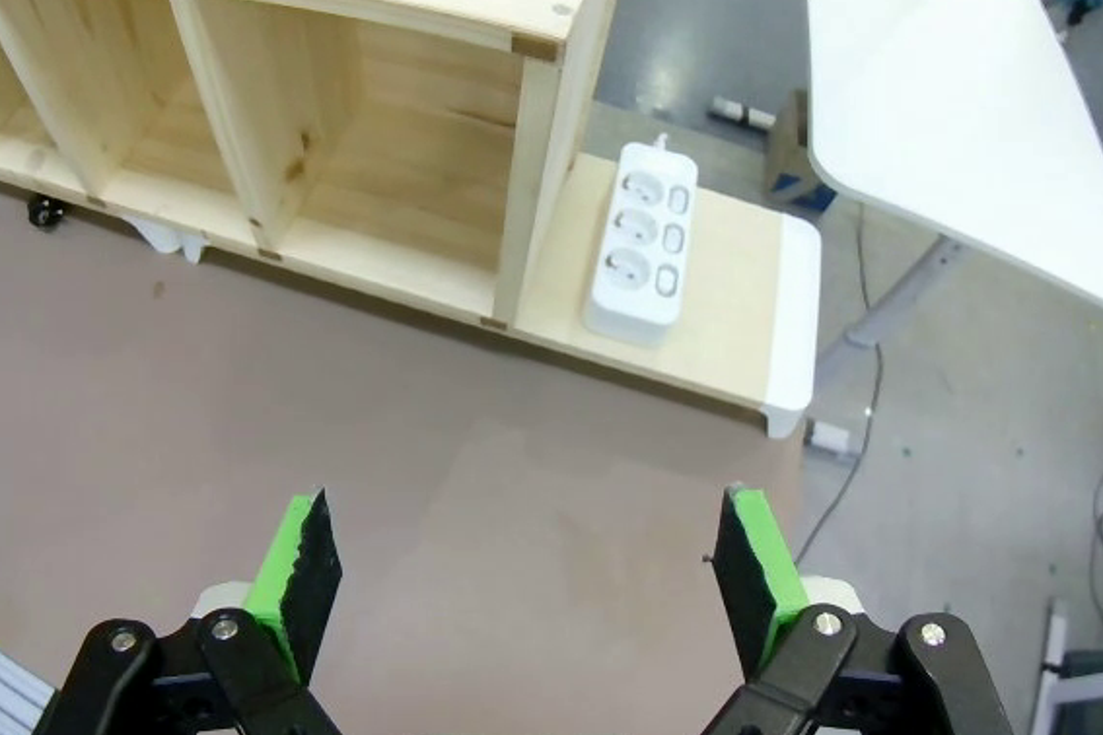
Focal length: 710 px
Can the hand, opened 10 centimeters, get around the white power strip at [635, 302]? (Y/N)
Y
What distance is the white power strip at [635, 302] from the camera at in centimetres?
51.9 centimeters
